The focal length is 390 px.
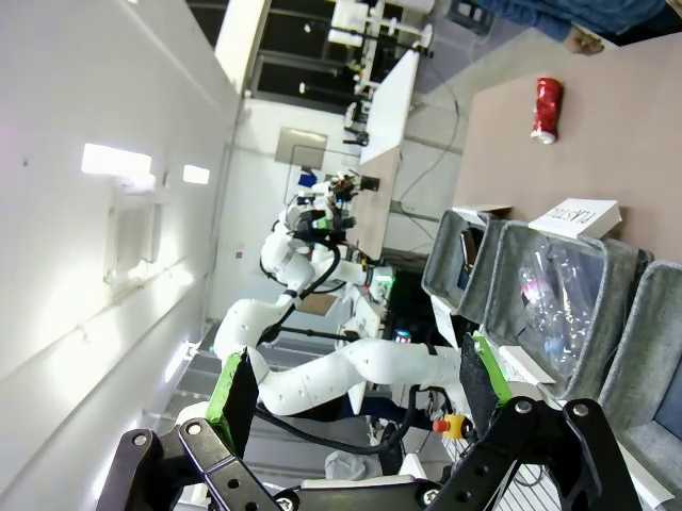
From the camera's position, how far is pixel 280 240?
113.9 cm

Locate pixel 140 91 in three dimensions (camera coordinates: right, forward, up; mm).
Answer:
(-1464, 2382, 1254)

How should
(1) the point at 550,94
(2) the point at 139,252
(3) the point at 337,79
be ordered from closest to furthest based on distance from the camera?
(1) the point at 550,94
(2) the point at 139,252
(3) the point at 337,79

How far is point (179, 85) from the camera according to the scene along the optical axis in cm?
309.0

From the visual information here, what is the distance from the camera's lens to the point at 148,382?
3.418 m

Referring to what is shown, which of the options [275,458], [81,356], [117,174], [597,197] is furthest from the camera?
[275,458]

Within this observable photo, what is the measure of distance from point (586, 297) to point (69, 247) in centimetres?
240.5

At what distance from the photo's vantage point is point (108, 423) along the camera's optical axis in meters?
2.532

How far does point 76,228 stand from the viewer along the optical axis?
1936 millimetres

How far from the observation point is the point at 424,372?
914 millimetres

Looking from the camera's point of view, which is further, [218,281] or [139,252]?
[218,281]

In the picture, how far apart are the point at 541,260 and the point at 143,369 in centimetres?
362.4

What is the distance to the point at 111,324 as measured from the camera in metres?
2.496

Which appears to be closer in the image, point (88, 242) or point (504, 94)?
point (504, 94)

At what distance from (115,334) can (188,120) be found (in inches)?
86.54

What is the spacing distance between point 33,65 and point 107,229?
1.353m

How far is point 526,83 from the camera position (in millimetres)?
761

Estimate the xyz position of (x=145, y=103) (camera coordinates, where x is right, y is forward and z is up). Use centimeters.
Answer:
(-148.0, 252.0, 120.5)

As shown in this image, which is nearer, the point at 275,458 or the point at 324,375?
the point at 324,375

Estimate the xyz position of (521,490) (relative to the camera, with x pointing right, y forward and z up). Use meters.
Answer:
(0.426, 0.733, -0.536)

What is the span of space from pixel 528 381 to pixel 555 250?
0.220 m

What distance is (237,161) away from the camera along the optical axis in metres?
5.415

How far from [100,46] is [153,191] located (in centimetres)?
153.0
